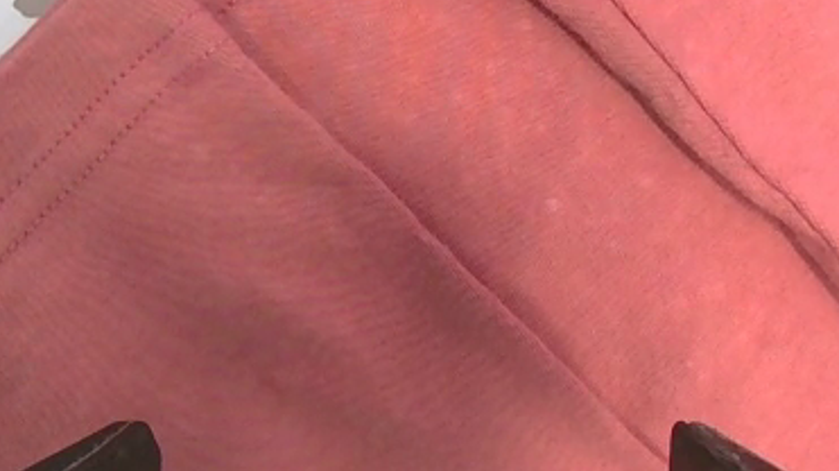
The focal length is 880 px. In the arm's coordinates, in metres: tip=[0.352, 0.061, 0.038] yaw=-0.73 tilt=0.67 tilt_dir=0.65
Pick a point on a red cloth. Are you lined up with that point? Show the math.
Red cloth: pixel (521, 109)
Going straight down, the gripper lands at: (393, 395)
Error right in the image ≈ 0.025 m
Error up in the image ≈ 0.056 m
Image right, in the arm's axes = (cos(yaw), sin(yaw)) = (cos(-0.73), sin(-0.73)) = (0.745, -0.667)
Image up, in the arm's axes = (-sin(yaw), cos(yaw)) = (0.667, 0.745)
Move = error right × image right + error up × image up = 0.025 × (0.745, -0.667) + 0.056 × (0.667, 0.745) = (0.056, 0.025) m
Target = tip + move = (0.352, 0.061) + (0.056, 0.025) = (0.408, 0.086) m
Length of the move = √(0.056² + 0.025²) = 0.061 m
Lined up (within 0.02 m)? 0.061 ≥ 0.02, so no
